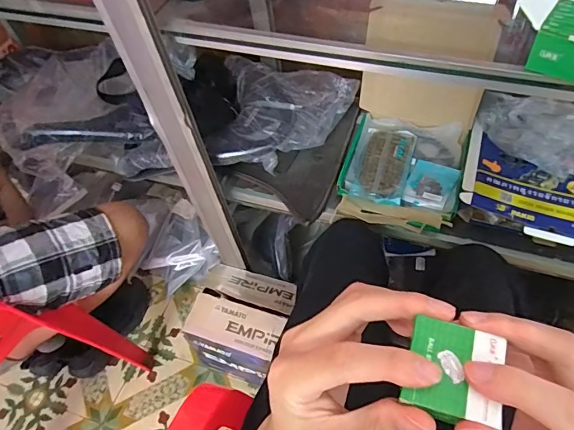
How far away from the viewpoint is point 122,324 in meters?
1.211

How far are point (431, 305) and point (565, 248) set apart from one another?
633mm

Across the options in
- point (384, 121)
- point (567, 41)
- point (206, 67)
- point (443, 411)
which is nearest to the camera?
point (443, 411)

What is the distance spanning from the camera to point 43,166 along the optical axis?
970 mm

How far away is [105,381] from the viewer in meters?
1.138

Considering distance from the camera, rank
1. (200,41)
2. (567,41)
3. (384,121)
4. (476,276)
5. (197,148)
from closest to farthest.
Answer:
(567,41), (200,41), (476,276), (197,148), (384,121)

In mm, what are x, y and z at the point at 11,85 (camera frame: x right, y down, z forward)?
(-638, -305, 1051)

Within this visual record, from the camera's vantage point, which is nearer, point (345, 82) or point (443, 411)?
point (443, 411)

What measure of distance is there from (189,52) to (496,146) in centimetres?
71.5

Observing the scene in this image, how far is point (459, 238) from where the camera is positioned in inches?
30.44

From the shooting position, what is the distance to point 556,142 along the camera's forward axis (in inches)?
29.25

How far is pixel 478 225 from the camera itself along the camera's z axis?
75.8 cm

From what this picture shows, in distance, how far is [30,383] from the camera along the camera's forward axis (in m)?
1.160

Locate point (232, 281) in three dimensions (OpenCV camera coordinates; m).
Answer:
(-0.126, 0.157, 1.042)

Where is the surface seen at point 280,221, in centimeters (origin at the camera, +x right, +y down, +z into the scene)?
(-1.4, 1.6, 105.9)

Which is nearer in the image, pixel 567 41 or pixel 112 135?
pixel 567 41

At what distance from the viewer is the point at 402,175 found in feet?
2.727

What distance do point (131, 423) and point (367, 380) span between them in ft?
3.454

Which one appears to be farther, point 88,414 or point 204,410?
point 88,414

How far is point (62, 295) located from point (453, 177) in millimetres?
745

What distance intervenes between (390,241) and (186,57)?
2.190ft

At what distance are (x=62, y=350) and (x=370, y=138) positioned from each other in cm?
92.1

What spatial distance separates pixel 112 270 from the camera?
0.840 metres
